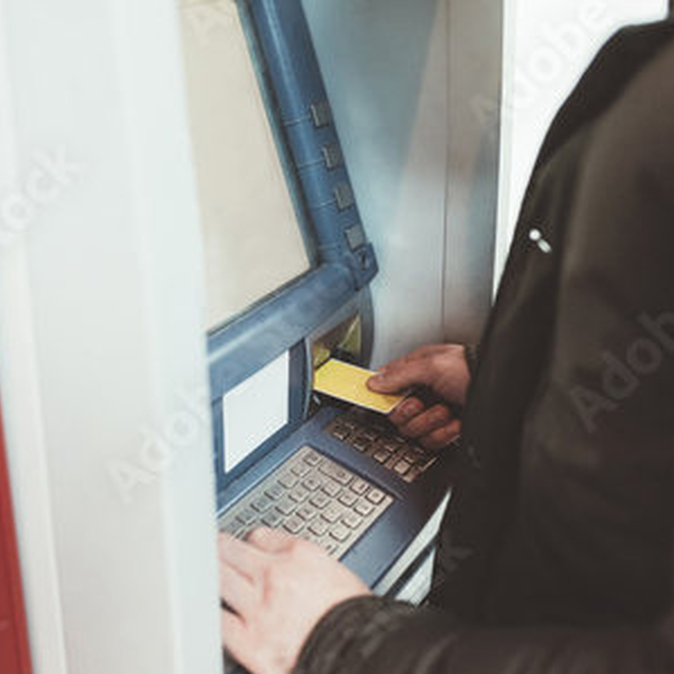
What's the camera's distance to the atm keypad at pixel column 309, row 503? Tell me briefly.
I'd estimate 3.9 ft.
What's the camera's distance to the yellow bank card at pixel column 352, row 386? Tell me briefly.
I'd estimate 4.2 ft.
